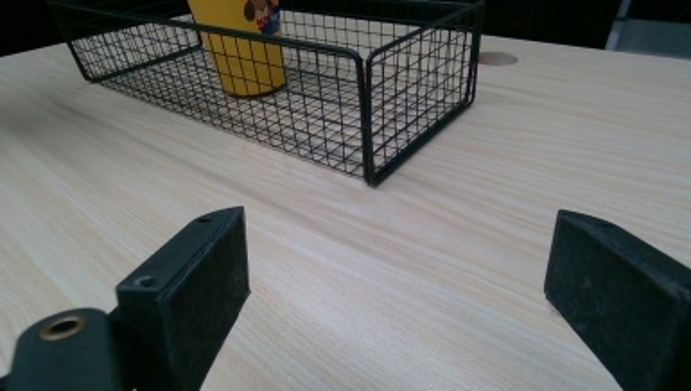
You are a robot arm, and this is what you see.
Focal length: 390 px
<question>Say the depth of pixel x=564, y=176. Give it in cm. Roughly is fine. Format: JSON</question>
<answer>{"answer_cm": 23}</answer>
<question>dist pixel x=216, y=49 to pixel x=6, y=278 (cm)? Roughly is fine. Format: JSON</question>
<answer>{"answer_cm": 22}</answer>
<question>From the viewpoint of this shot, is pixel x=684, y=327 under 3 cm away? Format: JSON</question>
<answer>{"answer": false}</answer>
